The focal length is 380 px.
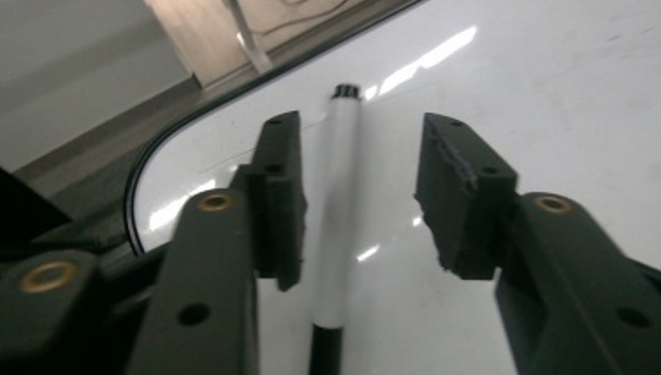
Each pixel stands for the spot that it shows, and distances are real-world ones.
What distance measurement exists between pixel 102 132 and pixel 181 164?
5.310 feet

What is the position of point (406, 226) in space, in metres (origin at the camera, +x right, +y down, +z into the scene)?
(0.027, 0.013, 0.132)

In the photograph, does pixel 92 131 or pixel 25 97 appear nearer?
pixel 25 97

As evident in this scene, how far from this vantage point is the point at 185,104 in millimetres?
1486

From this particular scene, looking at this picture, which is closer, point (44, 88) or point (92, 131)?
point (44, 88)

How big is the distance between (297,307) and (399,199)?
5.0cm

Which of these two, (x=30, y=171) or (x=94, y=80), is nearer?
(x=94, y=80)

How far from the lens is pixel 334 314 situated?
123mm

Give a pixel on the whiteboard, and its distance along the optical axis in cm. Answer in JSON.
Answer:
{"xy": [581, 102], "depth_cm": 14.4}

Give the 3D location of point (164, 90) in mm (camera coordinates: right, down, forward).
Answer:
(-645, -377, 1476)

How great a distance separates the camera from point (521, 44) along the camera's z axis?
138 mm

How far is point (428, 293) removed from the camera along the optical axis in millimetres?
134

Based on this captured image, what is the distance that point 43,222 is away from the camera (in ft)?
3.697

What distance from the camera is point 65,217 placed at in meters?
1.171

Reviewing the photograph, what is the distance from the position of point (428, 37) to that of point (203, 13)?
1.752 m

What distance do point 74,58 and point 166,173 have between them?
1446 millimetres

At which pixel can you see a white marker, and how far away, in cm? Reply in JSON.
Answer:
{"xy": [341, 199], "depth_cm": 12.3}

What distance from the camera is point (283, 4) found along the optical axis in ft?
5.128

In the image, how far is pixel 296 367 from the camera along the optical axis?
0.126 metres
